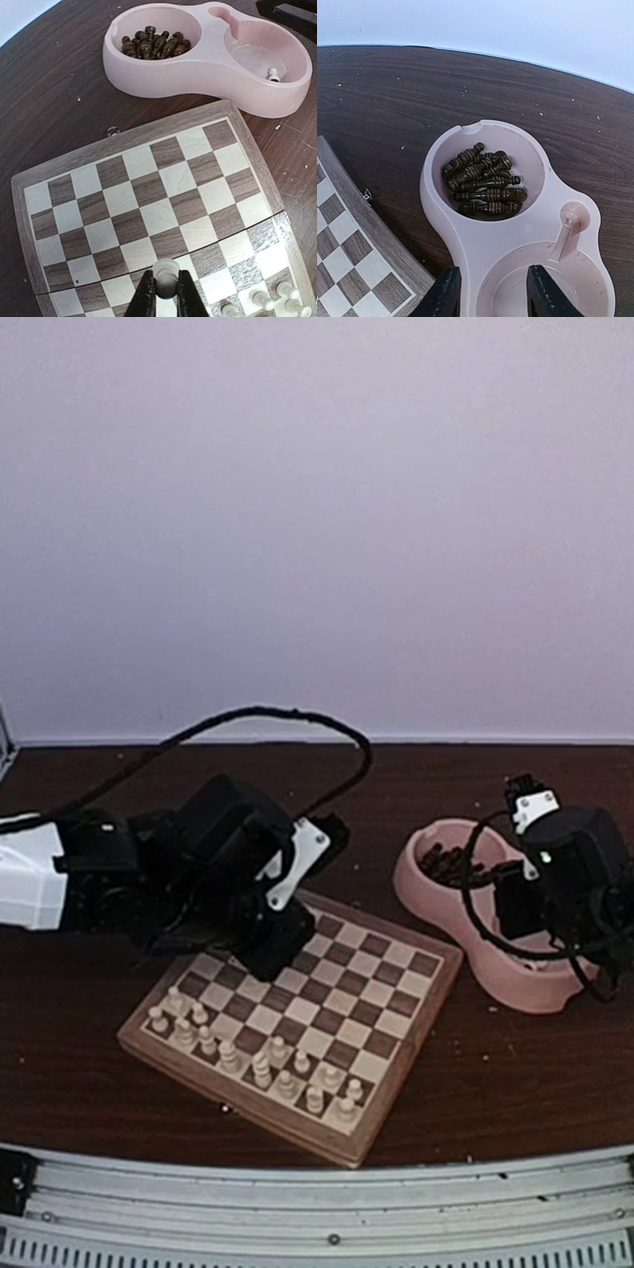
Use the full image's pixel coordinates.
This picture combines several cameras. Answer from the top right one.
Relative to my fingers, the pink double bowl at [543, 221] is on my right.
Along the tool axis, the pink double bowl at [543, 221] sits beyond the tool tip by 99 mm.
